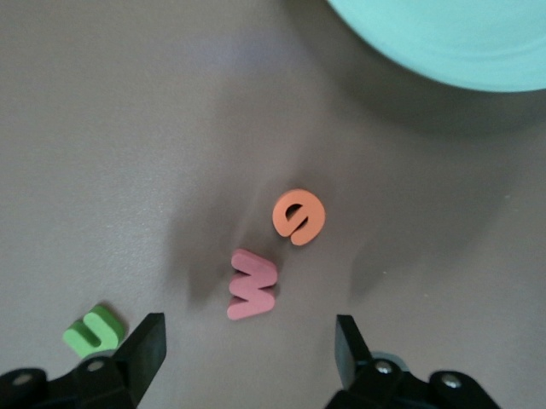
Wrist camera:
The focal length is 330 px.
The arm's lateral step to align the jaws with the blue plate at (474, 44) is 0.101 meters to the right.
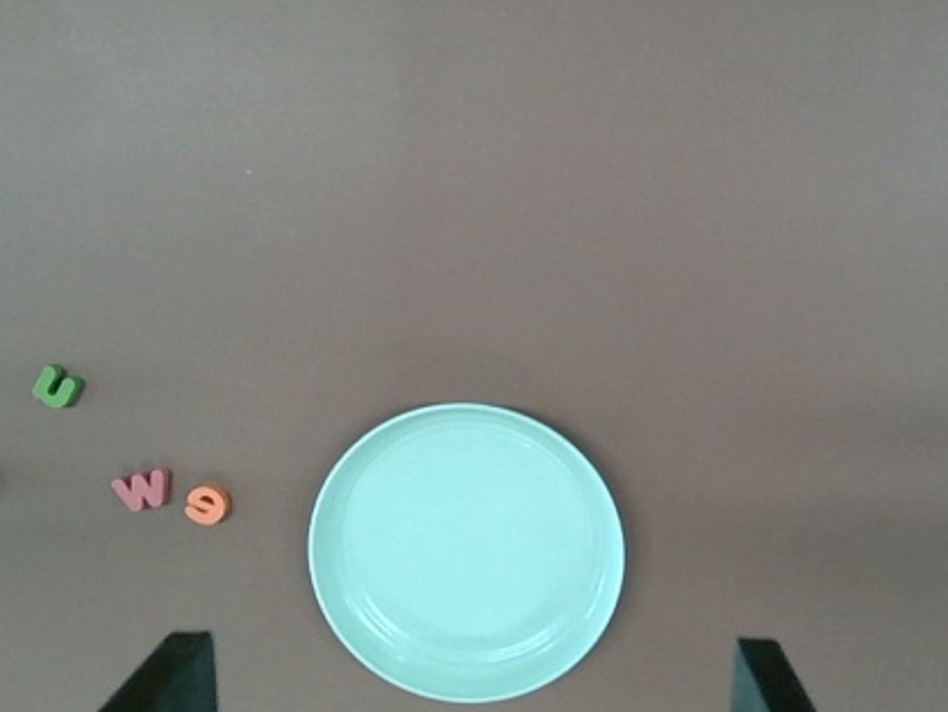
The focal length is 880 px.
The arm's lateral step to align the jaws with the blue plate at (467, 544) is 0.032 meters to the left.
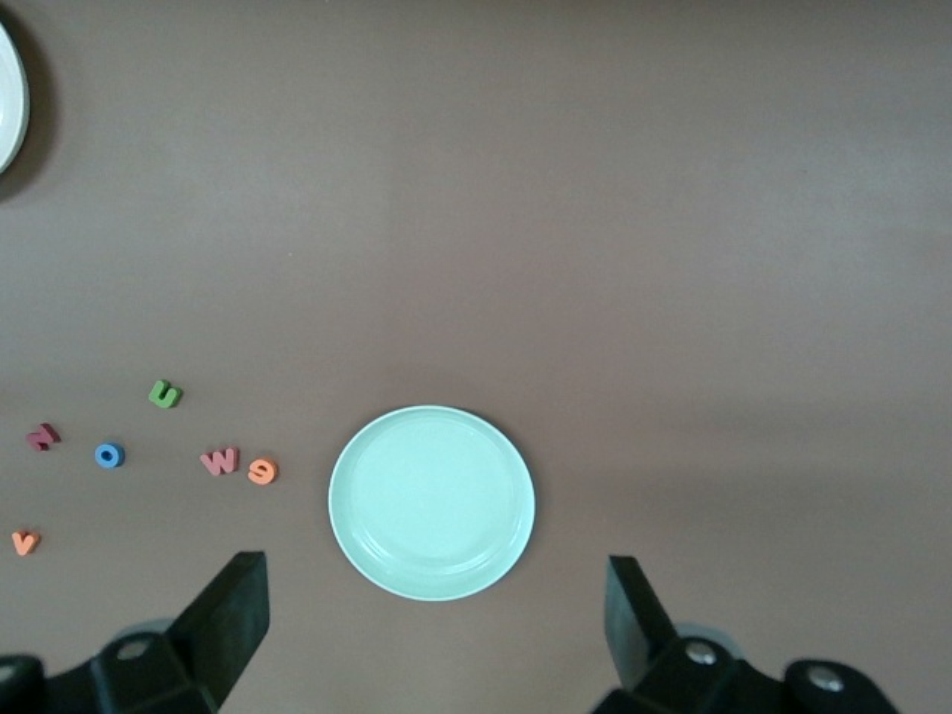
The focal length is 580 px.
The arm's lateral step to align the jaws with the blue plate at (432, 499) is 0.032 meters to the left.
